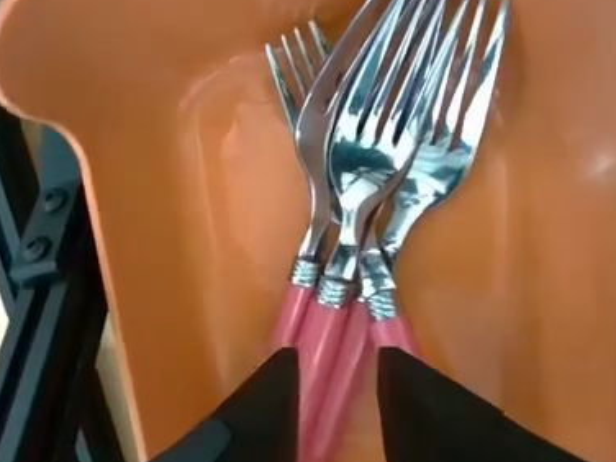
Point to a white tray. I can't tell, because I don't see any white tray.
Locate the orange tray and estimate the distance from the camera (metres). <169, 172>, 0.20 m
